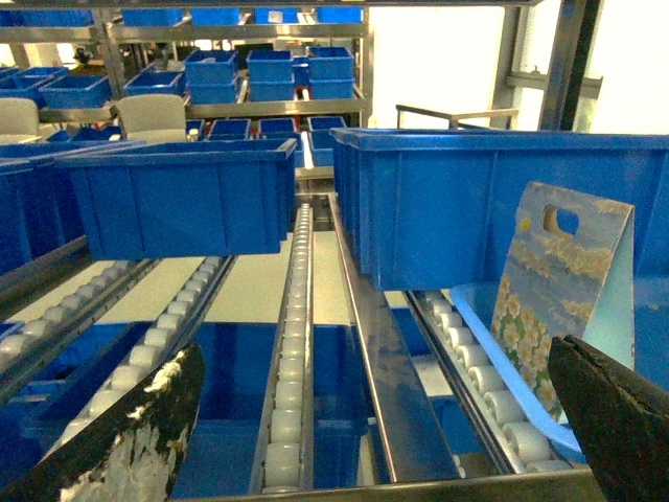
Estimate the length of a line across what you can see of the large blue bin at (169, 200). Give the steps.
True span ~ 31.8 cm
Opposite edges: (79, 204), (285, 195)
Span in pixels = sqrt((285 - 79)**2 + (204 - 195)**2) = 206 px
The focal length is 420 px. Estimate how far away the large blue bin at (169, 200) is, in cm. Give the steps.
Distance = focal length * true span / span in pixels = 420 * 31.8 / 206 = 64.8 cm
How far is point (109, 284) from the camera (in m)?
0.61
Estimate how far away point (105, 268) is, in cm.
70.2
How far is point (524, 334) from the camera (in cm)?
33.6
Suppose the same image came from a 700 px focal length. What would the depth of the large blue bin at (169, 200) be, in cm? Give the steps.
Distance = focal length * true span / span in pixels = 700 * 31.8 / 206 = 108.1 cm
